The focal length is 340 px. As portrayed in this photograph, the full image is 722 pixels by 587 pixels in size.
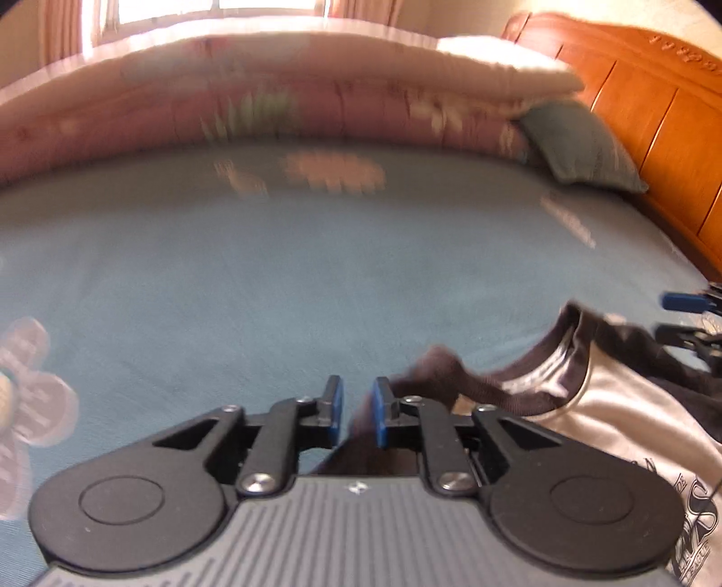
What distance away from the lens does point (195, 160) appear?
1.409ft

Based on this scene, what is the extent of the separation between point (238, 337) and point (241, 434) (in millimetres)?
139

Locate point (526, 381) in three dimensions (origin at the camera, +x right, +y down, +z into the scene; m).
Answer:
(0.125, 0.057, 0.225)

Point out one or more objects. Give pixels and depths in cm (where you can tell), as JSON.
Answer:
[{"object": "orange wooden headboard", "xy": [654, 118]}, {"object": "cream T-shirt", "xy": [632, 415], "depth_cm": 20.5}, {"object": "blue flowered sheet", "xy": [270, 270], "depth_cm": 27.1}, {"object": "grey-green pillow", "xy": [582, 144], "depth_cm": 58.8}]

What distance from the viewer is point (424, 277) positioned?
0.298m

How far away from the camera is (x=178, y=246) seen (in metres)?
0.278

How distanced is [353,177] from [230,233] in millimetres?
207

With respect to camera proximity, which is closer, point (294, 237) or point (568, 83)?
point (294, 237)

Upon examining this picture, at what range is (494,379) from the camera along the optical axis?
224 mm

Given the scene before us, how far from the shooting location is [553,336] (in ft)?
0.866

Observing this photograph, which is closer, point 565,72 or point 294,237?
point 294,237

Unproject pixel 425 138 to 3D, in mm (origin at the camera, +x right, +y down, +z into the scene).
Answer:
(130, -322, 589)

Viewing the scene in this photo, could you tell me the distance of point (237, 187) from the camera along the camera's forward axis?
37.6 centimetres

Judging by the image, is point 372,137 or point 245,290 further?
point 372,137

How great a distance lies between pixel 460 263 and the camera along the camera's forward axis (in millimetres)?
326

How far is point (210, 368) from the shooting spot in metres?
0.196

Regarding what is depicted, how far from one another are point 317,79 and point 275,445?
1.947 feet

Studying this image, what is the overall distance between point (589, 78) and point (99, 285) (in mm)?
1379
